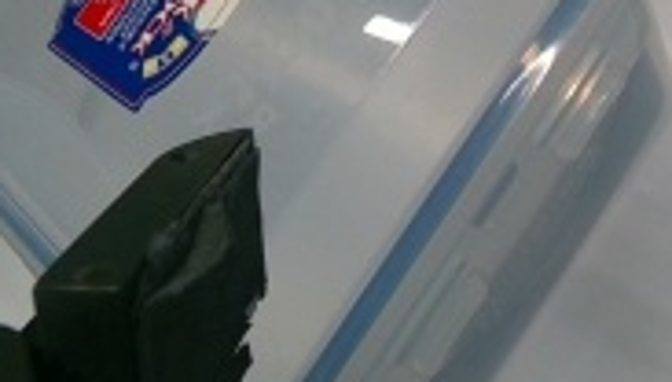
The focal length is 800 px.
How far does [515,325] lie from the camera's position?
0.187 meters

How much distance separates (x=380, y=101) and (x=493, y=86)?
22 mm

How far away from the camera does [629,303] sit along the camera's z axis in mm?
174

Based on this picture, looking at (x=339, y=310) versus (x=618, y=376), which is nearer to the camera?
(x=339, y=310)

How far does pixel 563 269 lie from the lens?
0.606 ft

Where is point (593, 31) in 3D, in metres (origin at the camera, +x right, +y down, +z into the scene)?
(0.045, -0.028, 0.134)

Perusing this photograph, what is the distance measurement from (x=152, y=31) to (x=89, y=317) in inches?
4.72

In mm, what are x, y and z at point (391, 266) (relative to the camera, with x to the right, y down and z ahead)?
(10, 12, 133)

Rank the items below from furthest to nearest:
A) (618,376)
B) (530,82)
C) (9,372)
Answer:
(618,376) → (530,82) → (9,372)

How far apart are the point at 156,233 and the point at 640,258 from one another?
0.132 meters

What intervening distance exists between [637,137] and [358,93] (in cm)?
7.9

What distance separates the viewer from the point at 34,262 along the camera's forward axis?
17.9 cm

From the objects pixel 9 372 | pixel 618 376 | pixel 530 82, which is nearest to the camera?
pixel 9 372

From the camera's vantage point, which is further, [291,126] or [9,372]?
[291,126]

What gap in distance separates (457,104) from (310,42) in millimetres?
35

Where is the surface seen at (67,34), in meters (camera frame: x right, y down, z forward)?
(-0.061, -0.037, 0.194)

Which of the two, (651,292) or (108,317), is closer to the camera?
(108,317)

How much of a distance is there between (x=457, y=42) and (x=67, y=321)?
0.092 m

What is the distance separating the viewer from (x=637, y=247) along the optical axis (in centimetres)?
17.7

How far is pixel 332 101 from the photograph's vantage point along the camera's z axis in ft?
0.494

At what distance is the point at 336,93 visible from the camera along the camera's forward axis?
15.0cm

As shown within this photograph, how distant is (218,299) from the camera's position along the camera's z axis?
0.086m

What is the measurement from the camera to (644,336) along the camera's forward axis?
0.170 metres
